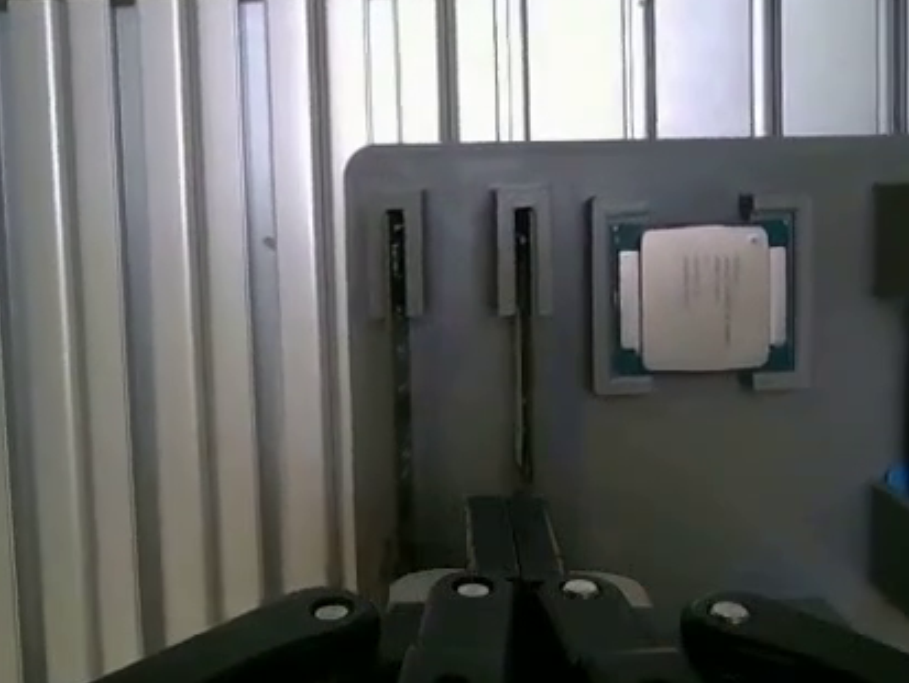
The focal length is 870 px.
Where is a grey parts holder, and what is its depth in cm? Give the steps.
Location: (709, 483)
Endpoints: (353, 387), (907, 387)
Apparent size = 907 - 353 = 554 px
Physical size ~ 17.2 cm
Distance = focal length * physical size / apparent size = 870 * 17.2 / 554 = 27.0 cm
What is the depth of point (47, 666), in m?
0.28
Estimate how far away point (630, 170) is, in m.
0.26
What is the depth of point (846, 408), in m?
0.27
